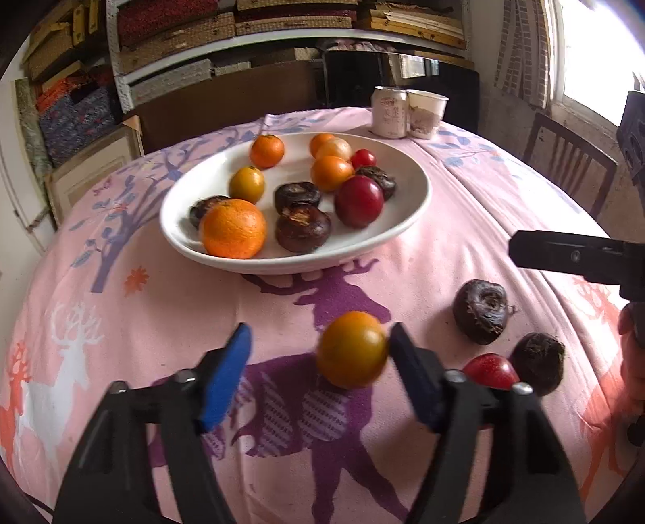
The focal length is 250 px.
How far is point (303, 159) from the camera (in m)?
0.303
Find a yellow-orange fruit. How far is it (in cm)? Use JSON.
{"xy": [352, 349], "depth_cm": 10.0}
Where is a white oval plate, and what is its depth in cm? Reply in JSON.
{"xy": [407, 226], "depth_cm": 15.1}
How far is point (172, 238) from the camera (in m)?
0.157
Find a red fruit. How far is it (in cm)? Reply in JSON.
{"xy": [489, 370], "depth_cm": 8.7}
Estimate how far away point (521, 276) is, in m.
0.160
